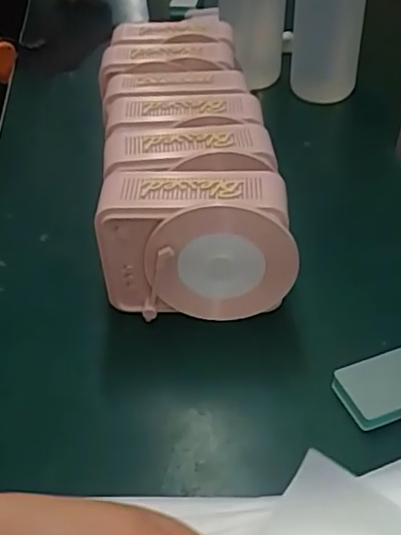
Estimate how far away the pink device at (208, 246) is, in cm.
43.2
